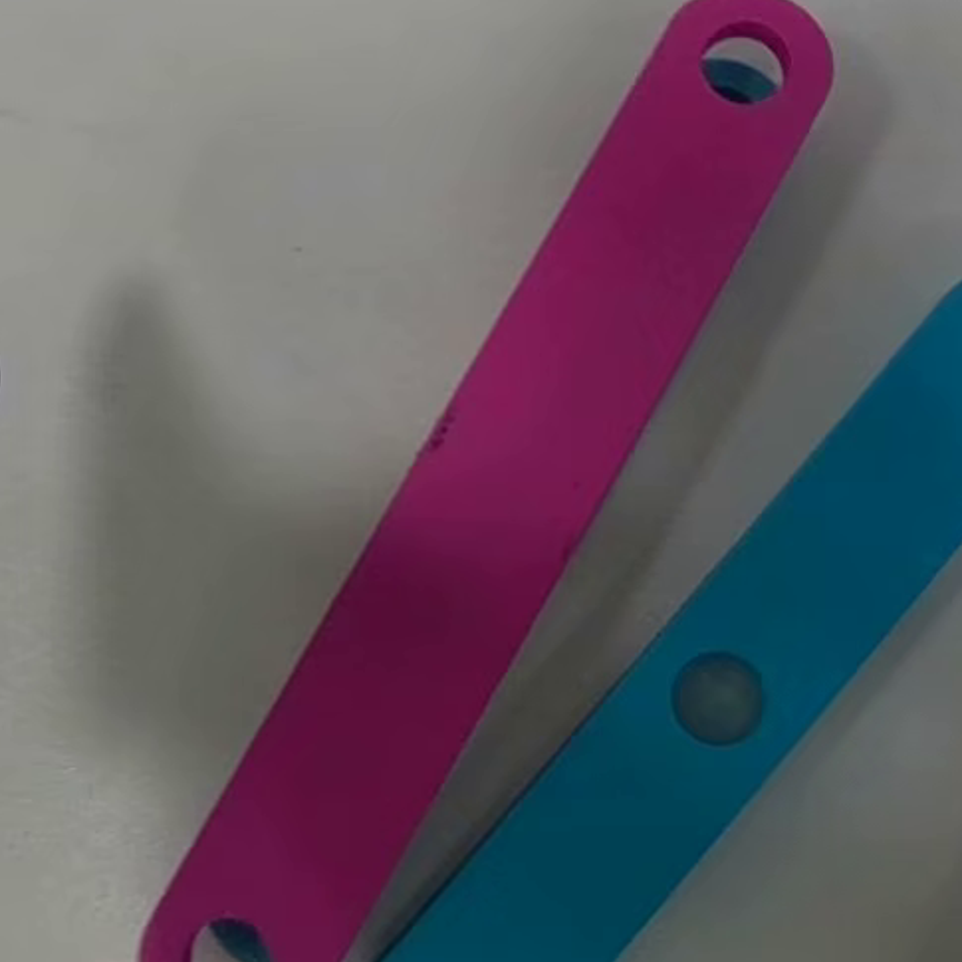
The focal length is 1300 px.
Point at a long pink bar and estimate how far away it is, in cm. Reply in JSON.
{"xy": [411, 651], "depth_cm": 13.8}
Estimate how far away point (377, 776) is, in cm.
13.6
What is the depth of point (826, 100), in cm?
15.5
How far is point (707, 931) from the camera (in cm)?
14.0
